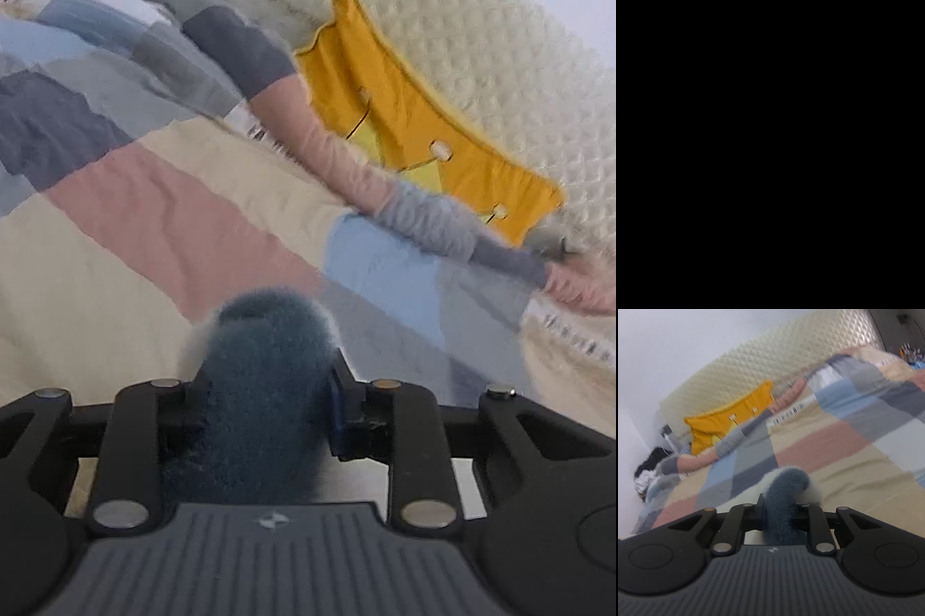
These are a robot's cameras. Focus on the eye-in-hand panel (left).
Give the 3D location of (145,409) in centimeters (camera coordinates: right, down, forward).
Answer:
(-3.1, 2.0, 9.7)

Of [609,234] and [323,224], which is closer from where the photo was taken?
[323,224]

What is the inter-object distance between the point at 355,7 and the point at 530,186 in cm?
52.5

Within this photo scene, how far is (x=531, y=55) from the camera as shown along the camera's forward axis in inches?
39.94

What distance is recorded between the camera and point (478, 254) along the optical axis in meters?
0.799

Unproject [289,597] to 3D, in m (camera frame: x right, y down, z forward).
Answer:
(-0.002, 0.032, 0.051)

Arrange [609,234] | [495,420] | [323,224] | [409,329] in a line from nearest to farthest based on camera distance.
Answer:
[495,420] → [409,329] → [323,224] → [609,234]

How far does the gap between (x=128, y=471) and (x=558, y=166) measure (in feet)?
4.103

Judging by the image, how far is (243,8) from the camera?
1064mm

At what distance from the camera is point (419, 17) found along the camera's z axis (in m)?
1.021

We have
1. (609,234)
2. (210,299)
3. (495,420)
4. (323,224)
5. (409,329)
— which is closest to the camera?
(495,420)

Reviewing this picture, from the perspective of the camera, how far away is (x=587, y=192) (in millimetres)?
1116

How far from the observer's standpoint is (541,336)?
0.760 m

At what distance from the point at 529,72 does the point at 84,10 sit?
3.085 ft

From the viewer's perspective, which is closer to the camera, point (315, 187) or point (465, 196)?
point (315, 187)

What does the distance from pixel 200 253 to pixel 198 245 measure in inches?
0.44

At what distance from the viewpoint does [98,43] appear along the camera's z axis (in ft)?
1.981

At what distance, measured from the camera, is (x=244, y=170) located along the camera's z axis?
0.605 metres

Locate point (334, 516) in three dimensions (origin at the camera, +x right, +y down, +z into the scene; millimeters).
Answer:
(4, 28, 66)

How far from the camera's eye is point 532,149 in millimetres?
1099

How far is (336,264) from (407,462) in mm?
515

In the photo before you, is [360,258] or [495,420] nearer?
[495,420]

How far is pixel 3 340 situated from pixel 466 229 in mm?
703
